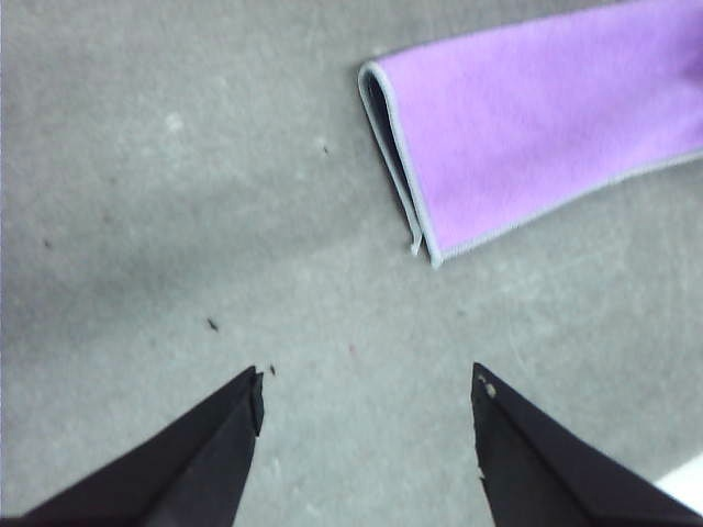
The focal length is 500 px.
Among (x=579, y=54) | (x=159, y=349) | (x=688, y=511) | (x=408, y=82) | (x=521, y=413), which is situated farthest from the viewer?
(x=579, y=54)

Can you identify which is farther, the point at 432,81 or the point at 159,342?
the point at 432,81

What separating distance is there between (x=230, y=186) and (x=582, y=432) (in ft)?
0.85

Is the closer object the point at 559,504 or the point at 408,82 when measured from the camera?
the point at 559,504

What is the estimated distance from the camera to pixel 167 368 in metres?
0.26

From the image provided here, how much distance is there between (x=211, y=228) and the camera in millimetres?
267

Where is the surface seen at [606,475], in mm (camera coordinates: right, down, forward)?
(38, 34, 80)

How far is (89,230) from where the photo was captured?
0.826ft

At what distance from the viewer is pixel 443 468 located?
288 millimetres

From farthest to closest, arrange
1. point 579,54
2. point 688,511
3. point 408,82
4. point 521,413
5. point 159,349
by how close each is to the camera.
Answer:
point 579,54 → point 408,82 → point 159,349 → point 521,413 → point 688,511

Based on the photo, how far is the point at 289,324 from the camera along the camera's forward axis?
0.896 feet

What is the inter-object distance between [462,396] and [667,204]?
0.20 meters

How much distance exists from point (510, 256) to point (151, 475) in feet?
0.88

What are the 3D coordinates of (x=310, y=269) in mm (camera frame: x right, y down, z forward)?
(-31, 4, 279)

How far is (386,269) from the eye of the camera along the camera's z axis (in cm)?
29.0

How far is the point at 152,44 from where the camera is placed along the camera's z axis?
0.884 ft

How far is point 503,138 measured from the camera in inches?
11.89

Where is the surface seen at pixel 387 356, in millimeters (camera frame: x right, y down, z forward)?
(12, 54, 286)

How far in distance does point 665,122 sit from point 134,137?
13.27 inches

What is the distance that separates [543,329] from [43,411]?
10.88 inches

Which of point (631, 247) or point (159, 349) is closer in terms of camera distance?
point (159, 349)

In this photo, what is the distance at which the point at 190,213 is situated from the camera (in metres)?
0.27

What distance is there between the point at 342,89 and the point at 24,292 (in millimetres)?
197
